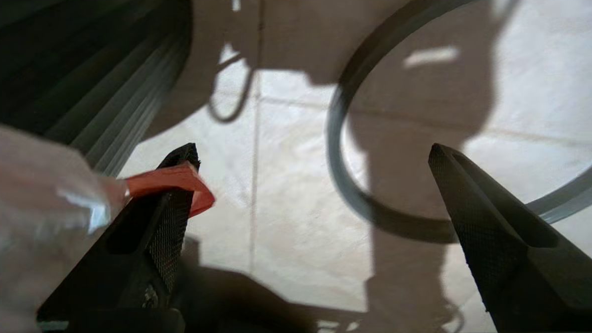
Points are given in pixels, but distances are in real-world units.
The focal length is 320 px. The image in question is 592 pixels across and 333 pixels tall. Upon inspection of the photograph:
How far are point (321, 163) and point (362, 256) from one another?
167 millimetres

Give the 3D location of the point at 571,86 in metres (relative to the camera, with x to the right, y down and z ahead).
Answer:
(0.210, -0.061, 0.245)

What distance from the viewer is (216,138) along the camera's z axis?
1.042 ft

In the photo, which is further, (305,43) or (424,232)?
(424,232)

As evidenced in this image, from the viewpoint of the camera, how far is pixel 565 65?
0.771 feet

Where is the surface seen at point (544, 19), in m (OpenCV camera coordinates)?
(0.168, -0.100, 0.216)

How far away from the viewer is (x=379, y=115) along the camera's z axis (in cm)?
28.1

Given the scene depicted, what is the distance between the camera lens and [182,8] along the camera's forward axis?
235mm

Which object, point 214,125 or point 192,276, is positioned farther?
point 192,276

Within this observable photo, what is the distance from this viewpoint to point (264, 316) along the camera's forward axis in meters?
0.530

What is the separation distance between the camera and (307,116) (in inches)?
11.43

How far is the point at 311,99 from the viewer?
27.8 cm

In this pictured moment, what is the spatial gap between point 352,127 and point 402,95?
0.051 metres

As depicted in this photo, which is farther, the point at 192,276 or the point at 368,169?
the point at 192,276

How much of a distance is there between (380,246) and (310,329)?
0.882 ft

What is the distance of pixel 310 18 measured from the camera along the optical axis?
0.233 metres

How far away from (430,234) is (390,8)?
0.244 metres
